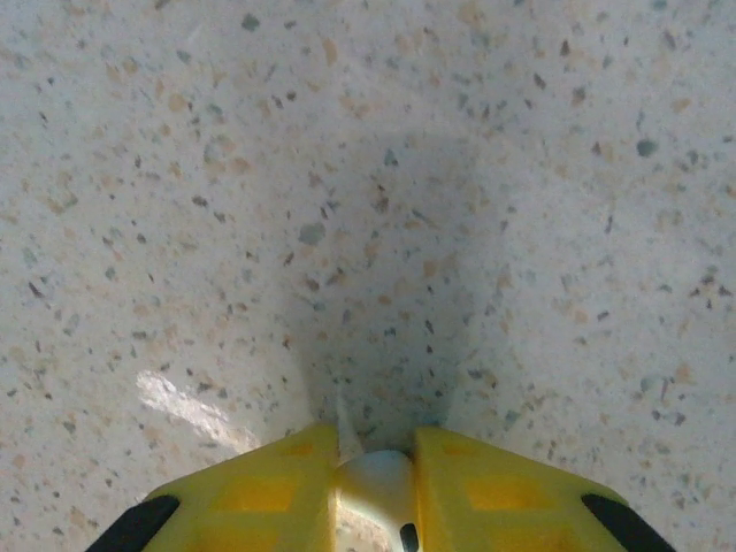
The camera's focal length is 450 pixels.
Estimate depth: the point at (90, 513). Reply in plain English.
The depth is 10.1 cm.
How far does the camera sit from the point at (423, 174)? Reply in plain English.
About 8.3 cm.
Is the point at (672, 320) less than 20 cm away from where the picture was taken?
Yes.
Distance of the point at (229, 206) from camera < 7 cm?
No.
How far from the camera would you say the point at (714, 251) is? Reply in plain English.
It's about 8.3 cm away.
